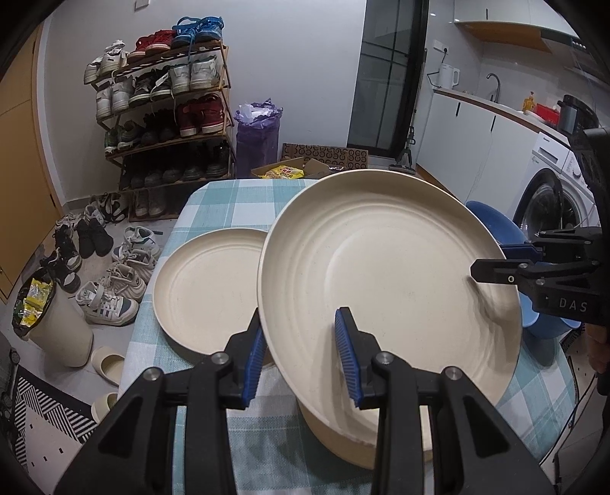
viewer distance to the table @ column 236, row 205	17.0 inches
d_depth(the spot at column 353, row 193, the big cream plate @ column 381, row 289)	1.2 inches
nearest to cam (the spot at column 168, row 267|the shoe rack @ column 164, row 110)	the spot at column 168, row 267
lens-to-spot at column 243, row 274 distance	11.8 inches
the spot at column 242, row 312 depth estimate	10.1 inches
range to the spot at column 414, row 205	7.2 inches
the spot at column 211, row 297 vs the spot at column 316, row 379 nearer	the spot at column 316, row 379
